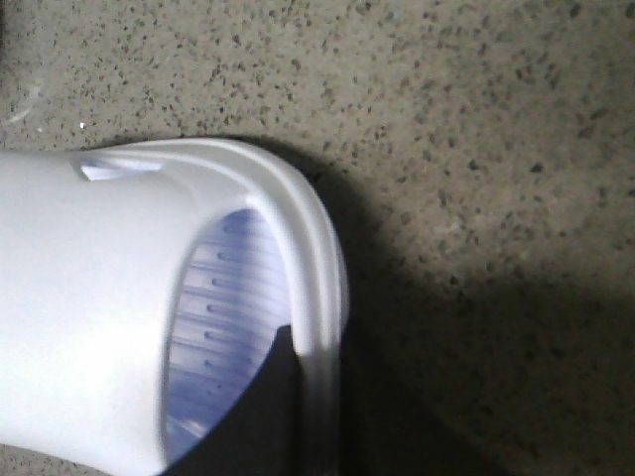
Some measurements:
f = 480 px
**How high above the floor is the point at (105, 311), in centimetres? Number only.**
4.9

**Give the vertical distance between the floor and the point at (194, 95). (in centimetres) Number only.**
0.0

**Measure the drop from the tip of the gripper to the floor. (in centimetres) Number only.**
2.0

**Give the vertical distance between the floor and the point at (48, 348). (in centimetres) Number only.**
5.4

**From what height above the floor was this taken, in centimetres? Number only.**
11.9

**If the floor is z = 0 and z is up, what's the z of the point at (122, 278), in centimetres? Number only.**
4.6

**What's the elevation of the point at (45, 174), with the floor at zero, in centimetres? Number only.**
4.6

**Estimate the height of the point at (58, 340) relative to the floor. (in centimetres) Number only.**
5.3

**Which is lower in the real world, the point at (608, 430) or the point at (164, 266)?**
point at (608, 430)

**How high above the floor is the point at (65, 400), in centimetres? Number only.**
5.2

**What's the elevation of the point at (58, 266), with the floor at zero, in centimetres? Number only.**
5.1

